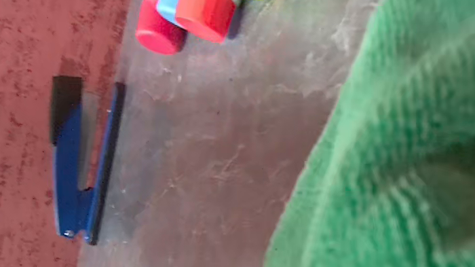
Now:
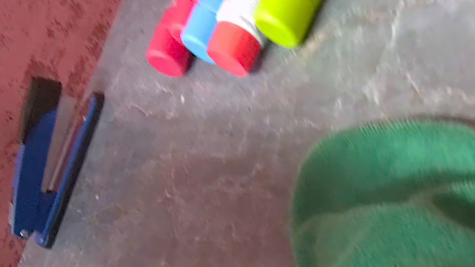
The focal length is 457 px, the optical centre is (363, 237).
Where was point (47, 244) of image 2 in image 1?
[92, 241]
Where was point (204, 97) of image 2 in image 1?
[195, 72]
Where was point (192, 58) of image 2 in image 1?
[182, 30]
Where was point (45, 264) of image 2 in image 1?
[93, 260]
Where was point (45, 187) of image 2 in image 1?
[82, 185]
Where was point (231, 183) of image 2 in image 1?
[219, 168]
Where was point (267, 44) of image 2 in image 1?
out of view
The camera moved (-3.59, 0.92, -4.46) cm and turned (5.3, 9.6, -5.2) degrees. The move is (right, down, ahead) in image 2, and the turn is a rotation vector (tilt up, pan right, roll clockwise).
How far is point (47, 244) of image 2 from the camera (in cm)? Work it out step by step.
Same point in image 1: (92, 241)
Lens distortion: small
Without the rotation = (92, 241) rotated by (-5.3, -9.6, 5.2) degrees = (-26, 255)
Disparity in x = -26 - 47 = -73 px
Pixels from centre = -26 - 363 = -389 px
Depth = (focal length * move right - pixels from centre * move ahead) / disparity = (457 * (-3.59) - (-389) * (-4.46)) / (-73) = (-1640.63 - 1734.94) / (-73) = -3375.57 / (-73) = 46.2 cm
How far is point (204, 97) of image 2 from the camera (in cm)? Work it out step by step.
Same point in image 1: (195, 72)
Lens distortion: small, but non-square pixels can throw off triangulation
Depth ~ 33.0 cm
